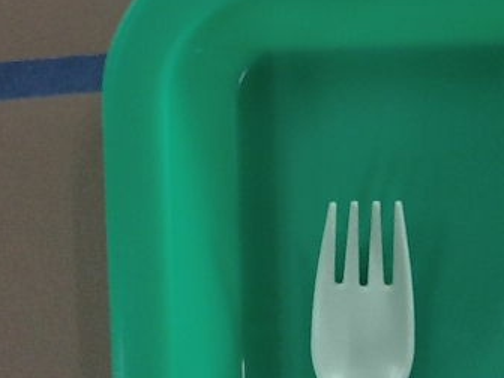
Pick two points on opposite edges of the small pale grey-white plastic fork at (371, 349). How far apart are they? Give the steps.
True span ≈ 2.4 cm
Endpoints: (312, 349), (413, 349)
Span in the image = 413 − 312 = 101 px
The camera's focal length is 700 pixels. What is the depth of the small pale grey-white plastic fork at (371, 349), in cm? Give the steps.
Distance = focal length × true span ÷ span in the image = 700 × 2.4 ÷ 101 = 16.6 cm
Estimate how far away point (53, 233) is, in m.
0.186
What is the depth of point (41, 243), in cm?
18.6
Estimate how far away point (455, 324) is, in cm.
18.1
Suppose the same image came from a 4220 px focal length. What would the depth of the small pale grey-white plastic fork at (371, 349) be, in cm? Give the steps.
Distance = focal length × true span ÷ span in the image = 4220 × 2.4 ÷ 101 = 100.3 cm
